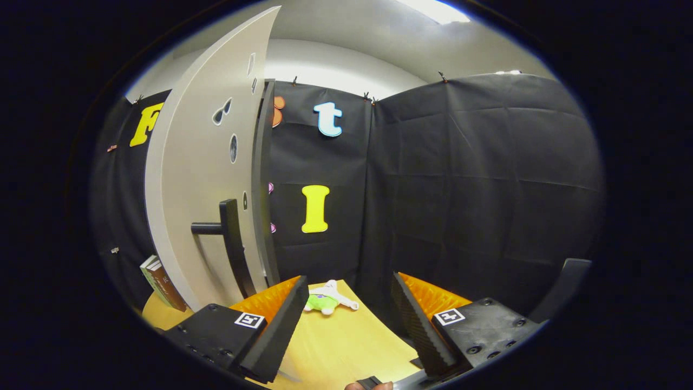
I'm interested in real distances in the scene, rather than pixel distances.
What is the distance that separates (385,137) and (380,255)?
945mm

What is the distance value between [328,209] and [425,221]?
0.63 m

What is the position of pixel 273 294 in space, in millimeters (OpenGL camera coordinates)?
(-56, -77, -104)

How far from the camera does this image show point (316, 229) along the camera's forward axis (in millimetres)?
1160

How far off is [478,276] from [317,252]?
3.334 ft

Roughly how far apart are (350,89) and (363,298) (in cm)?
199.3

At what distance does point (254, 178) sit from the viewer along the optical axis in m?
0.40

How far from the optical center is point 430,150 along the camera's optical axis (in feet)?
2.68

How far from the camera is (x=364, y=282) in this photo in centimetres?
133.7

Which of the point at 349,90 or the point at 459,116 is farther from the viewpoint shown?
the point at 349,90

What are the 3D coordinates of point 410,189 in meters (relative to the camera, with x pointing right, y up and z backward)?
(0.337, 0.082, -0.960)

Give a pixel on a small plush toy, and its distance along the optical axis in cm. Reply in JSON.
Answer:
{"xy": [328, 299], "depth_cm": 67.8}

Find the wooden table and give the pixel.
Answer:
(346, 346)

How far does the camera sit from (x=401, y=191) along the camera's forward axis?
1.02 m

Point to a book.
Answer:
(161, 283)

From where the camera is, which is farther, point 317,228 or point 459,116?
point 317,228

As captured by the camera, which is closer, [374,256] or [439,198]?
[439,198]

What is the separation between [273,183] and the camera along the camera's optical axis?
3.229 feet

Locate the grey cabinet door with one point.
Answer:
[206,179]

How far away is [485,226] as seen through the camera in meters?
0.59

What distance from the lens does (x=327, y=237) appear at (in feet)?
3.96
